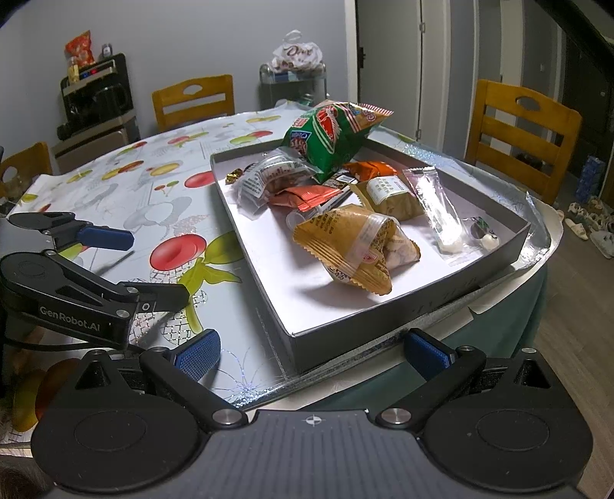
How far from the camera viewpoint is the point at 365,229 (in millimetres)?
155

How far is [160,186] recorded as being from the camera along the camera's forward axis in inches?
14.43

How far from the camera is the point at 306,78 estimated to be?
126.3 centimetres

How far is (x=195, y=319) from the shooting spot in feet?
0.57

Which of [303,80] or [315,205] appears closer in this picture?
[315,205]

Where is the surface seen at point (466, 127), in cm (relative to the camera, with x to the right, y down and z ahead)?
(141.0, -125.6, 213.7)

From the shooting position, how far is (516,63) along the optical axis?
186.6 centimetres

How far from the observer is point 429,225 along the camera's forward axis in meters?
0.23

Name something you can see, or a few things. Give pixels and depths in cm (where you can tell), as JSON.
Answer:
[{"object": "green bag", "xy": [330, 138], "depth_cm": 28.5}, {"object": "yellow pouch", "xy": [353, 246], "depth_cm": 15.7}, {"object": "long clear sachet", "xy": [434, 207]}, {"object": "brown packet", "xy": [388, 196], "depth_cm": 22.4}, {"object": "small sweet", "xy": [486, 234], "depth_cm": 19.5}, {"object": "orange stick pack", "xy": [307, 196], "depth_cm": 19.4}]

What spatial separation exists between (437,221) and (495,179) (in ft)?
0.35

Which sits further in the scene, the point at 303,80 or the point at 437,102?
the point at 437,102

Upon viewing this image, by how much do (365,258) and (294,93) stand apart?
1574 mm

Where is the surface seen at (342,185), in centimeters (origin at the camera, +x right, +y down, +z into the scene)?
(2.9, -7.7, 27.5)

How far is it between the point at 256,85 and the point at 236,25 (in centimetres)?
40.4

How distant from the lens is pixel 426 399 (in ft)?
0.20

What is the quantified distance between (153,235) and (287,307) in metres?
0.18

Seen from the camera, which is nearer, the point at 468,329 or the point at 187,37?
the point at 468,329

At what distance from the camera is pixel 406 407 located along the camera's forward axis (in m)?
0.06
